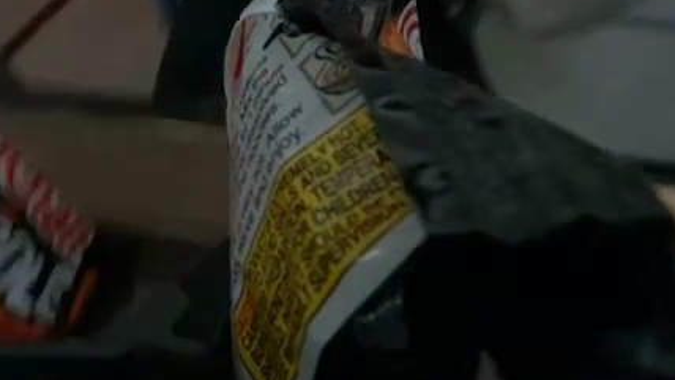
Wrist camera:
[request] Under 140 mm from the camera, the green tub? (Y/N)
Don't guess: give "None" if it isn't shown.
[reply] None
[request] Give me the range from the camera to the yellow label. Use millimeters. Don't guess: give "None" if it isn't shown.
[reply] Somewhere near 63 mm.
